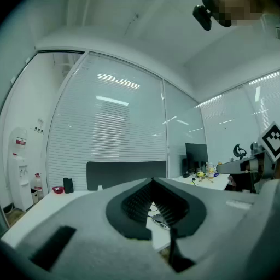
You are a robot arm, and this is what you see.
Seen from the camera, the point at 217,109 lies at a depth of 1270mm.
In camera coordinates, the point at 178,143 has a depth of 1091mm.
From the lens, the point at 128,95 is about 863mm away.
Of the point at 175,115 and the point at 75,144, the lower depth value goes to the point at 75,144.
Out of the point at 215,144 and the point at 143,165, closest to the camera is the point at 143,165.
